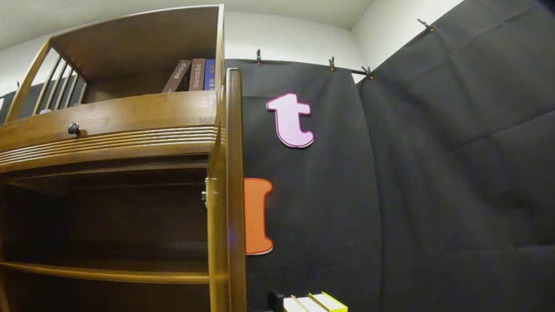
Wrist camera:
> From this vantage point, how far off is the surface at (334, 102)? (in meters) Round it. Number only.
1.3
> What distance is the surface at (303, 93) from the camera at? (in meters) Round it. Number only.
1.2
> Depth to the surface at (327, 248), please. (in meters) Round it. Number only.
1.0
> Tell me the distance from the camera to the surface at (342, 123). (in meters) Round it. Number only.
1.2
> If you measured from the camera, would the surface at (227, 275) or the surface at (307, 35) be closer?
surface at (227, 275)
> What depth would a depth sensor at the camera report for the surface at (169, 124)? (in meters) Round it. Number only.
0.5
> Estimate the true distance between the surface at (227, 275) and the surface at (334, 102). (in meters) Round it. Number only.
1.2
